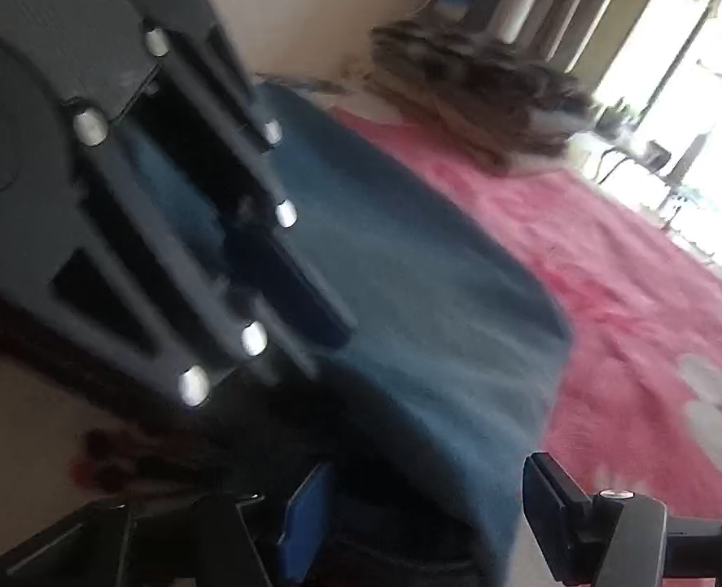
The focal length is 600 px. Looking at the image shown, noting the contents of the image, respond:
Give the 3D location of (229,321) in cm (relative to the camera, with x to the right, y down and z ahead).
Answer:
(-2.9, 0.6, 13.1)

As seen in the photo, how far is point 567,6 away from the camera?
159.9 cm

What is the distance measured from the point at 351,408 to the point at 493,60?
0.57m

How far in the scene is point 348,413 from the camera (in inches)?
6.37

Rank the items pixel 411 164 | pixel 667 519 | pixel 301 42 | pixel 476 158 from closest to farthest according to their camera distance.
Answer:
pixel 667 519, pixel 411 164, pixel 476 158, pixel 301 42

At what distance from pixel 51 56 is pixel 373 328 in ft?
0.50

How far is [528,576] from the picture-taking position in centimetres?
19.0

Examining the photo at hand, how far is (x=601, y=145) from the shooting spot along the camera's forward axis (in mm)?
2119

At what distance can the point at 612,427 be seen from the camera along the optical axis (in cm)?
30.4

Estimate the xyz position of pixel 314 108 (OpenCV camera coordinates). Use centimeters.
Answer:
(-2.6, -9.9, 31.8)

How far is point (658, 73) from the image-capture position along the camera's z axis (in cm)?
236.8

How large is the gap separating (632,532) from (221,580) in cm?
6.1

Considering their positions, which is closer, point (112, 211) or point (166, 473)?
point (112, 211)

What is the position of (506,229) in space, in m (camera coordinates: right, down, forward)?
(0.123, -0.055, 0.507)

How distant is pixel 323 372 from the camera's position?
163 millimetres

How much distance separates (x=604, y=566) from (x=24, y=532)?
137mm

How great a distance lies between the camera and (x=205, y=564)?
7.6 cm

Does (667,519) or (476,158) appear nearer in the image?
(667,519)

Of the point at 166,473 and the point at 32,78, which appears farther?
the point at 166,473

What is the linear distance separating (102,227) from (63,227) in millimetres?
15

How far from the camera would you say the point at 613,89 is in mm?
2125

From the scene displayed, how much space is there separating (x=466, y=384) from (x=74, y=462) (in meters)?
0.14

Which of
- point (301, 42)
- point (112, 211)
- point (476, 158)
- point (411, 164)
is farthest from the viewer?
point (301, 42)
